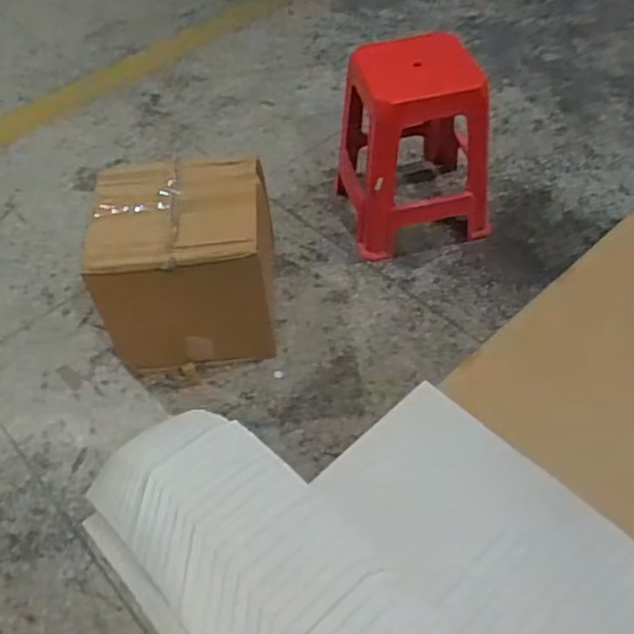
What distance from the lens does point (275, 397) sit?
1.54 metres

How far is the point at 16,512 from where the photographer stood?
4.609ft

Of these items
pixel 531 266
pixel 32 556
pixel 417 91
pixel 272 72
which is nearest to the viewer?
pixel 32 556

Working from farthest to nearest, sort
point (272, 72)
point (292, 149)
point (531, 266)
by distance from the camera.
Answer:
point (272, 72) → point (292, 149) → point (531, 266)

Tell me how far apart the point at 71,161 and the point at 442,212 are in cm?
117.6

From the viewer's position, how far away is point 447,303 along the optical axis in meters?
1.69

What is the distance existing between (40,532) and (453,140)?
1.46 meters

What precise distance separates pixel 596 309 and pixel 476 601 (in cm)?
49.4

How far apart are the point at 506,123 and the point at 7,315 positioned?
1589 mm

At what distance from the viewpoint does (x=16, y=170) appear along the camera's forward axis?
2088 millimetres

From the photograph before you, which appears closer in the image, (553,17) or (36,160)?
(36,160)

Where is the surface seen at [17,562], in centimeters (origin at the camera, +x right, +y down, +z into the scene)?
(-60.5, 49.5, 134.0)

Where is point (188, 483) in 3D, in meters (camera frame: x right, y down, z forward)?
(-0.129, 0.167, 0.665)

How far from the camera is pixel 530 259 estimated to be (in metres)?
1.79

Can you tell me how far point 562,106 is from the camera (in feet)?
7.02

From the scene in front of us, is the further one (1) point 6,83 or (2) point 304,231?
(1) point 6,83

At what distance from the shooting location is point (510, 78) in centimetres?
219.9

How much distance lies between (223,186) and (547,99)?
124.8 centimetres

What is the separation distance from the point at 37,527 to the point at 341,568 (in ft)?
3.31

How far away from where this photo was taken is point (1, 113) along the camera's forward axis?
2.29m

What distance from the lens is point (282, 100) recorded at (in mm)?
2249

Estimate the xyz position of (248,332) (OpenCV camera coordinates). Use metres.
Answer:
(-0.156, 0.035, 1.509)

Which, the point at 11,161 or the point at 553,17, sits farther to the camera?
the point at 553,17
